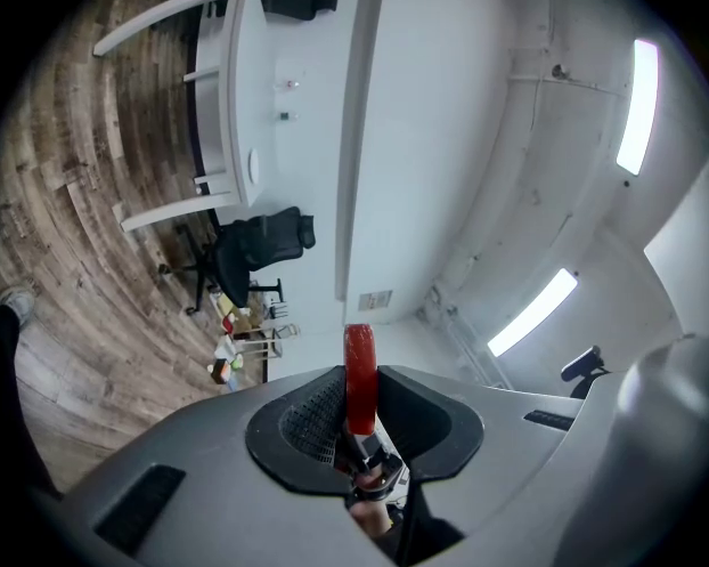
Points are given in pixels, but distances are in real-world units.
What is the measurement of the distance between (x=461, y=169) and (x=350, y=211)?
4.405ft

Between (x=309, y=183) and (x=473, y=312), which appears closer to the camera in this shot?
(x=309, y=183)

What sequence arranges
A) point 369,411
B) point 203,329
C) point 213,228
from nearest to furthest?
1. point 369,411
2. point 203,329
3. point 213,228

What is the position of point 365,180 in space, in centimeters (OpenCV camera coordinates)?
(9.8, -94.1, 144.1)

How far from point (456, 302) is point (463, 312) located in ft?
0.575

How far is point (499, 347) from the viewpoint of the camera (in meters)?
1.480

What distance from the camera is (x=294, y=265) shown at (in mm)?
2047

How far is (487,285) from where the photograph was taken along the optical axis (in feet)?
6.604

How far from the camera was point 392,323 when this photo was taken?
326.3 cm

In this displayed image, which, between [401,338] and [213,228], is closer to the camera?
[213,228]

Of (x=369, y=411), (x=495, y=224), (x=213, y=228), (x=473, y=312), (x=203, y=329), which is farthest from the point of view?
(x=473, y=312)

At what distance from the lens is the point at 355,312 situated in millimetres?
2810

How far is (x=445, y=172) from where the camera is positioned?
1.532 m

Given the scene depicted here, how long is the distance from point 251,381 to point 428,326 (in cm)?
307.1

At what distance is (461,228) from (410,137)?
56.53 inches

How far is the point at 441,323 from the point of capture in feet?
9.342

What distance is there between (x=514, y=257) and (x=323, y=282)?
8.181 ft

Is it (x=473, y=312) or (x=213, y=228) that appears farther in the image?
(x=473, y=312)

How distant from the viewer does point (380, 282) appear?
2.467m

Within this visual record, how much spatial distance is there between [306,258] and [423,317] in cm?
252.2

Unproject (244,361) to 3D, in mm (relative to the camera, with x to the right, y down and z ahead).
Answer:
(-1359, 958, 1818)

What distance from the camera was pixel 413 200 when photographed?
66.85 inches

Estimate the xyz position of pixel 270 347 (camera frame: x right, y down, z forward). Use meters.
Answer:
(-1.154, 0.880, 2.163)
